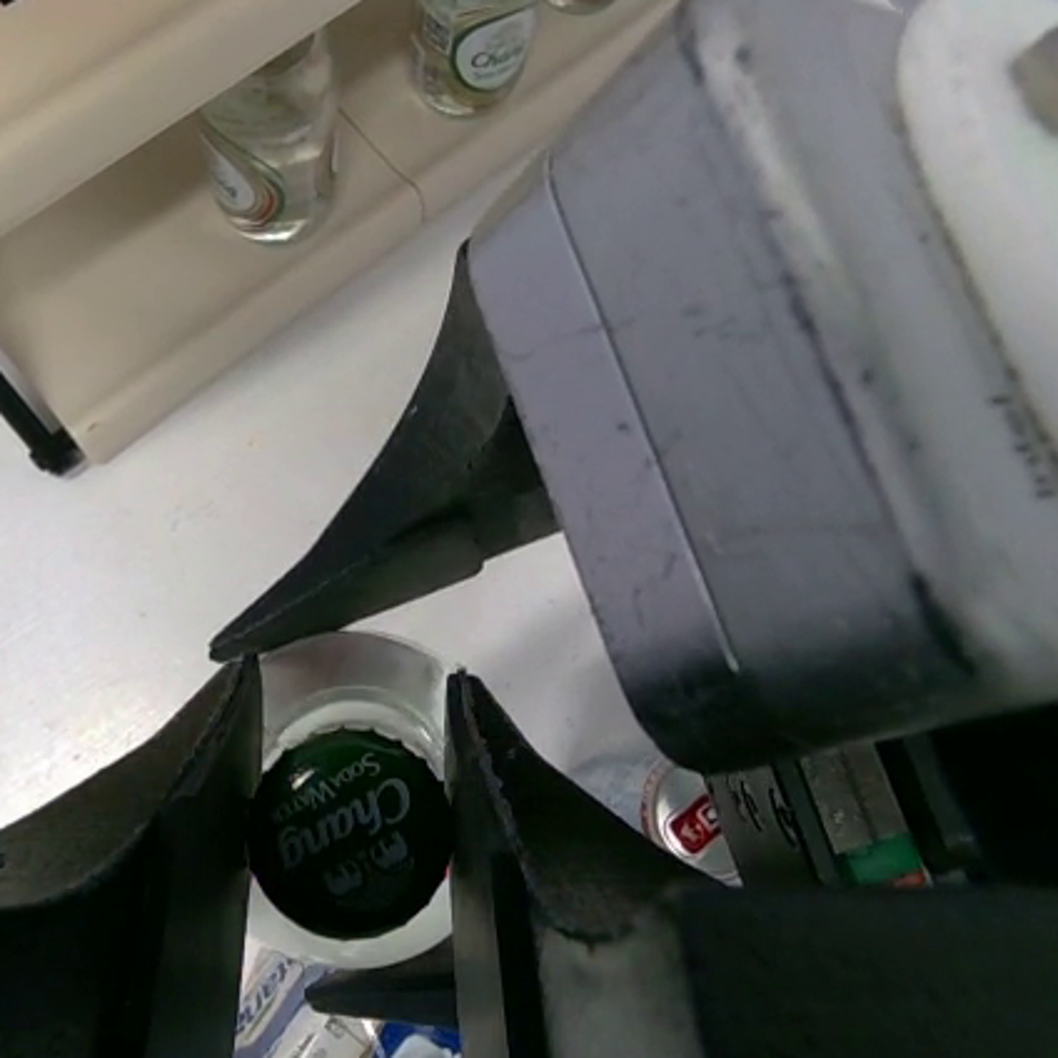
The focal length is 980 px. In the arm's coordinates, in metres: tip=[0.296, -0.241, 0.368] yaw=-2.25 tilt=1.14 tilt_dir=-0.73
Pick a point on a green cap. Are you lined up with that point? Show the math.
Green cap: at (350, 829)
Where the gripper would land, going straight down: (361, 692)
Gap right in the image ≈ -0.002 m
Gap up in the image ≈ -0.020 m
Image right, in the arm's axes = (cos(yaw), sin(yaw)) = (cos(-2.25), sin(-2.25)) = (-0.628, -0.778)
Image up, in the arm's axes = (-sin(yaw), cos(yaw)) = (0.778, -0.628)
Move = gap right × image right + gap up × image up = -0.002 × (-0.628, -0.778) + (-0.020) × (0.778, -0.628) = (-0.014, 0.014) m
Target = tip + move = (0.296, -0.241) + (-0.014, 0.014) = (0.282, -0.227) m
Length of the move = √((-0.014)² + 0.014²) = 0.01980 m
Lined up (within 0.02 m)? 0.01980 < 0.02, so yes
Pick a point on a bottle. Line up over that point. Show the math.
Bottle: at (268, 131)
Where the gripper would land, going straight down: (361, 692)
Gap right in the image ≈ -0.032 m
Gap up in the image ≈ 0.276 m
Image right, in the arm's axes = (cos(yaw), sin(yaw)) = (cos(-2.25), sin(-2.25)) = (-0.628, -0.778)
Image up, in the arm's axes = (-sin(yaw), cos(yaw)) = (0.778, -0.628)
Move = gap right × image right + gap up × image up = -0.032 × (-0.628, -0.778) + 0.276 × (0.778, -0.628) = (0.235, -0.148) m
Target = tip + move = (0.296, -0.241) + (0.235, -0.148) = (0.531, -0.389) m
Length of the move = √(0.235² + (-0.148)²) = 0.278 m
Already lined up (within 0.02 m)? 0.278 ≥ 0.02, so no
